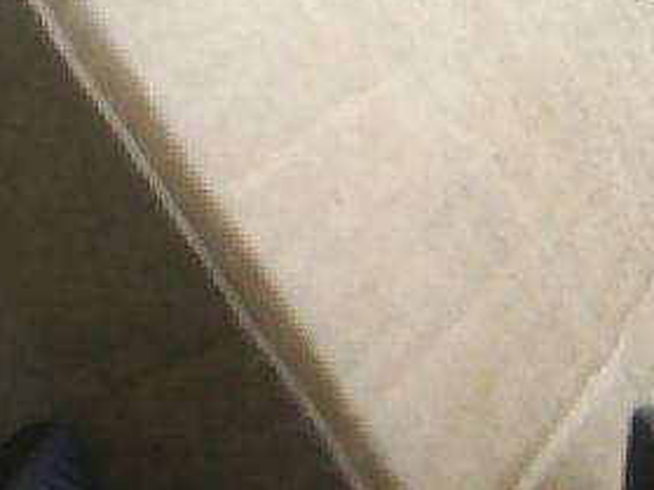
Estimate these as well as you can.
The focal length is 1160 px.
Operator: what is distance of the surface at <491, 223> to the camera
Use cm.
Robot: Its depth is about 13.7 cm.
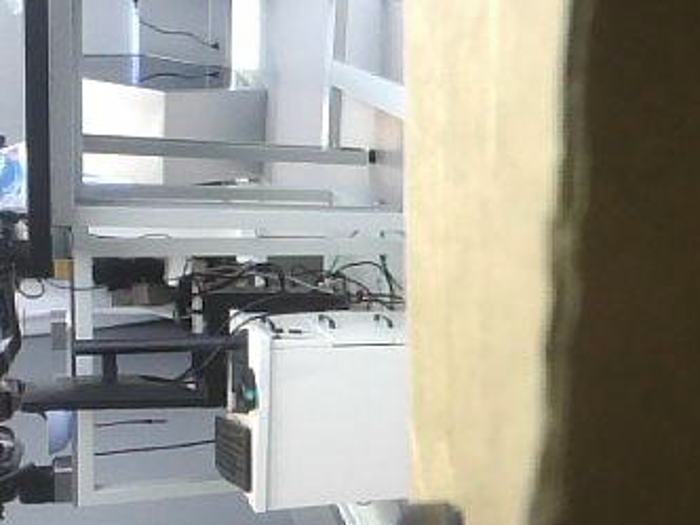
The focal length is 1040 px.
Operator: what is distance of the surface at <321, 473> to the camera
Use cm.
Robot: Its depth is about 260.6 cm.
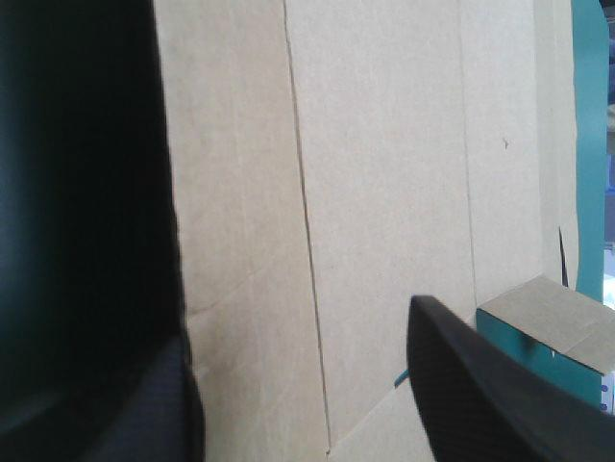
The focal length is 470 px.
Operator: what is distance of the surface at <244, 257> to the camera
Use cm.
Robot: Its depth is about 16.0 cm.
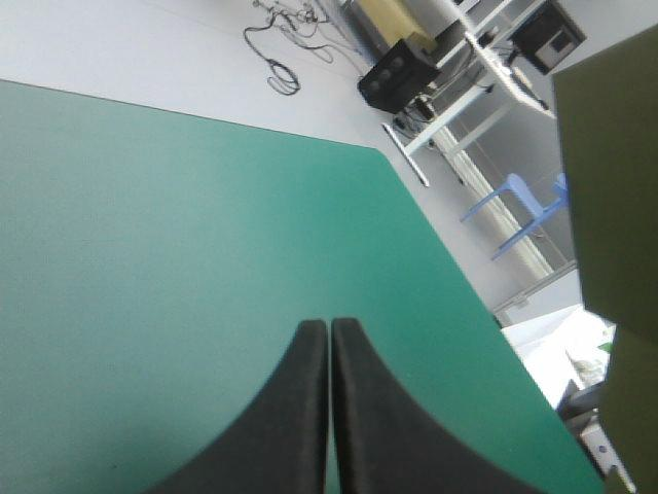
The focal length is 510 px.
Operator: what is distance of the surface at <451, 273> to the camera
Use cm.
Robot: Its depth is about 88.1 cm.
